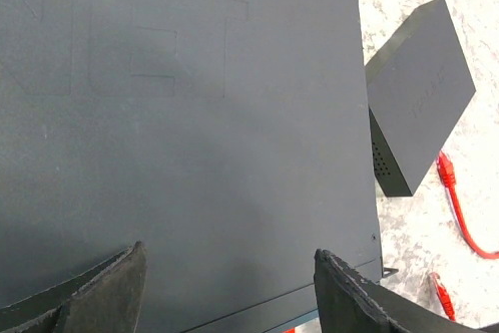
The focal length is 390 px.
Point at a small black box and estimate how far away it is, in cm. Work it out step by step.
Position in the image: (421, 88)
Endpoints: (414, 10), (427, 169)
Span in the image = sqrt((427 - 414)^2 + (169 - 10)^2) = 160 px
Physical span: about 14.2 cm
Distance from the camera = focal length * physical span / span in the image = 390 * 14.2 / 160 = 34.6 cm
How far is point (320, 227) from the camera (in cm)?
22.6
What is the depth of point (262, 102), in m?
0.200
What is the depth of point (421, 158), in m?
0.324
